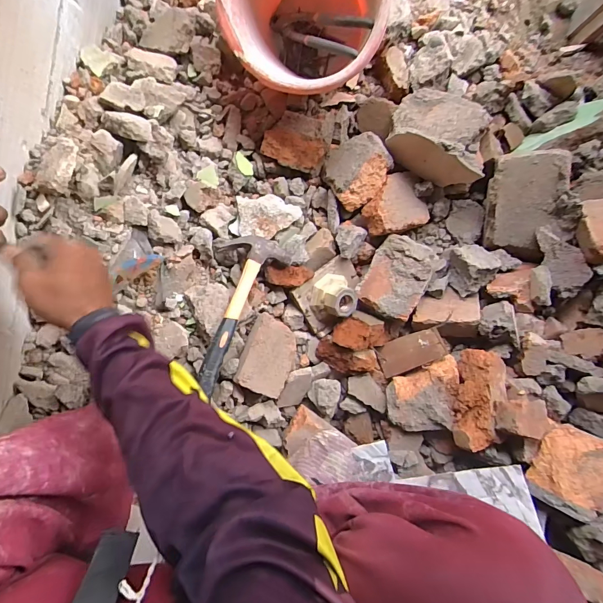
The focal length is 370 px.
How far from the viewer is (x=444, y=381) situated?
639 mm

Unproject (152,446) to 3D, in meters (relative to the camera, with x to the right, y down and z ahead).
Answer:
(-0.124, 0.121, 0.309)

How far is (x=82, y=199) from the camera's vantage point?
51.5 cm

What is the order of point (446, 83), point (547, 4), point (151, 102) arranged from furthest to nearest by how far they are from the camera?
point (547, 4), point (446, 83), point (151, 102)

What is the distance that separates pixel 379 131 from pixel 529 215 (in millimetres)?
307

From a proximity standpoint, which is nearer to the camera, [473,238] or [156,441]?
[156,441]

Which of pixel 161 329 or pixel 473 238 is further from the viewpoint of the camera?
pixel 473 238

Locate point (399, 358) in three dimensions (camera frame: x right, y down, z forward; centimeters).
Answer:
(18.0, 10.4, 68.2)

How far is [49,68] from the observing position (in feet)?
1.64

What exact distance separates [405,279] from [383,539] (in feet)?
1.58

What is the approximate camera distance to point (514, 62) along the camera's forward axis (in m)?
0.69

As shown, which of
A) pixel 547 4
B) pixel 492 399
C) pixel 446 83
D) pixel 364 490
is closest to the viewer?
pixel 364 490

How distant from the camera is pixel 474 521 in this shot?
233 millimetres

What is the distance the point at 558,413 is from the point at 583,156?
0.45 meters

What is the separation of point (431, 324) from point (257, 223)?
0.36m

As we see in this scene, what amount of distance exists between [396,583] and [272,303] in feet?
1.58

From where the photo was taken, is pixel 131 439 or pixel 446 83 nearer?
pixel 131 439

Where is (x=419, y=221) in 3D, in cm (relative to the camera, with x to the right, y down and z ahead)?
(22.2, -15.1, 69.8)

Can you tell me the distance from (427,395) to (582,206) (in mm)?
411

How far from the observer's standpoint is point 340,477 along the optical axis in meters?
0.57

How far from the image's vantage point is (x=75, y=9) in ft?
1.74

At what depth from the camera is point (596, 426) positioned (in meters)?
0.62

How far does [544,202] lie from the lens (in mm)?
632
